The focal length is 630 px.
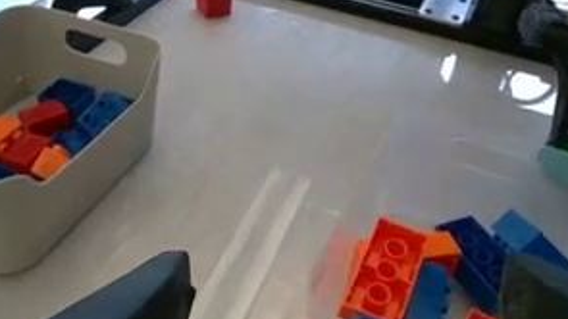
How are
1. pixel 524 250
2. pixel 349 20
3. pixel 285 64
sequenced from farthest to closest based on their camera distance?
pixel 349 20 → pixel 285 64 → pixel 524 250

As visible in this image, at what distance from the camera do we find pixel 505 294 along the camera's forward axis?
106 millimetres

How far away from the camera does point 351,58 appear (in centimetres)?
64.2

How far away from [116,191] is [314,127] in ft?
0.590

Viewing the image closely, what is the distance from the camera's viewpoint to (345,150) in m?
0.518

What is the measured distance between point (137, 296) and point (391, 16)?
674mm

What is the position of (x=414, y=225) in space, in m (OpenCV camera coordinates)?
(0.095, 0.049, 0.456)

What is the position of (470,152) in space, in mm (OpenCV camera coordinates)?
(126, -4, 424)

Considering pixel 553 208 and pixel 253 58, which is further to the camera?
pixel 253 58

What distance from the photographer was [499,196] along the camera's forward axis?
0.433 metres

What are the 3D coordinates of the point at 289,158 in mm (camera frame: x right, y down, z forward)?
(4, -1, 503)

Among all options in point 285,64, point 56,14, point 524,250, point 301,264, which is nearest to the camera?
point 524,250

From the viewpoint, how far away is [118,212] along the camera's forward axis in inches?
17.10

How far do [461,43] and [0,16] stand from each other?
1.544 ft

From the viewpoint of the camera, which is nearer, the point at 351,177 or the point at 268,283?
the point at 268,283

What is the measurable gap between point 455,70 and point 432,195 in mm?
229

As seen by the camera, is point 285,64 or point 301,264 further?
point 285,64

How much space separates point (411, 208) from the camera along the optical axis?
0.468 m

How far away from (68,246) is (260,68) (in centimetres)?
27.9

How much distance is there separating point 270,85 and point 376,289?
28.9cm

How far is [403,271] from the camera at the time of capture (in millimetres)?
354

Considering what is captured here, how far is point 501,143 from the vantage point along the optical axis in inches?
21.73

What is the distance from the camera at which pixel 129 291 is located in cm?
8.7
